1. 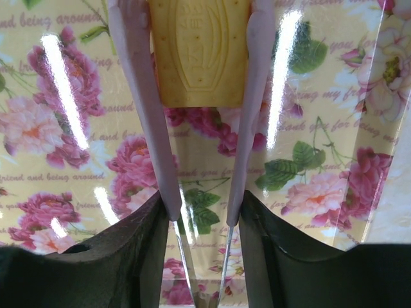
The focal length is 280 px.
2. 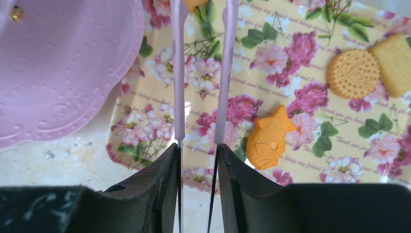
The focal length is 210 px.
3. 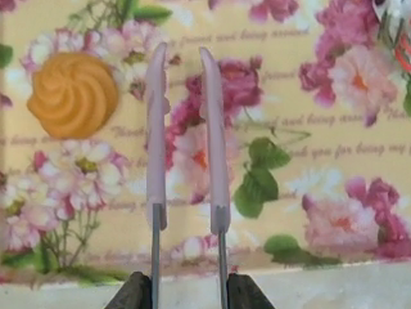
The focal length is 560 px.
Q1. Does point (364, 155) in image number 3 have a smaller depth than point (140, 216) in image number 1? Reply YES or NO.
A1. NO

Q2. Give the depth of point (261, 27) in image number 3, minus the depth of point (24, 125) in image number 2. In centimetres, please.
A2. 7.0 cm

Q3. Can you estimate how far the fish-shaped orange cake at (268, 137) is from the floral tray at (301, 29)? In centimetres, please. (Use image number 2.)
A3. 11.4 cm

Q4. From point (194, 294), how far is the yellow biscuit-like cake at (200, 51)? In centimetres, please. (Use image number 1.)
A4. 17.4 cm

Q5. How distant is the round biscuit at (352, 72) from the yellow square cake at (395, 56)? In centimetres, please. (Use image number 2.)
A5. 4.8 cm

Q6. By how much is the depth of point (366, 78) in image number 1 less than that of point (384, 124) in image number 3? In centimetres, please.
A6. 14.2 cm

